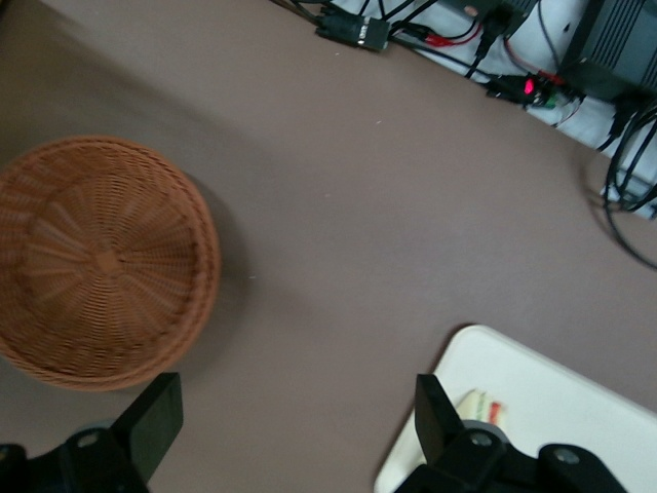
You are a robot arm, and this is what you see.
On which side, left or right, of the fingers is the basket at [99, 262]?
A. left
B. right
=> A.
how much further forward from the jaw tips to the basket at [99, 262]
A. 0.329m
B. 0.528m
=> A.
